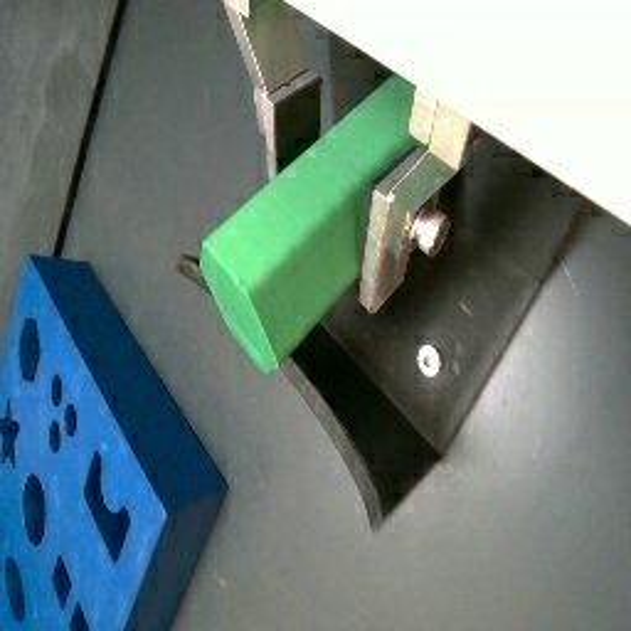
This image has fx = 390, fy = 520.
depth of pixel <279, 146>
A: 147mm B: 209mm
A: 147mm
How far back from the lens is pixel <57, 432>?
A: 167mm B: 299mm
B: 299mm
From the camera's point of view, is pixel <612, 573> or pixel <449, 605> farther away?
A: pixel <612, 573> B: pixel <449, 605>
B: pixel <449, 605>
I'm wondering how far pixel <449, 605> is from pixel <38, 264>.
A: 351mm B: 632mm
A: 351mm
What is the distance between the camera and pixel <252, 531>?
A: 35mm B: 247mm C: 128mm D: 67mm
B: 247mm
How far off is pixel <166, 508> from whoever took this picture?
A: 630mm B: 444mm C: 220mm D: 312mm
C: 220mm
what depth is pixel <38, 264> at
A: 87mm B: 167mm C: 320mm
C: 320mm
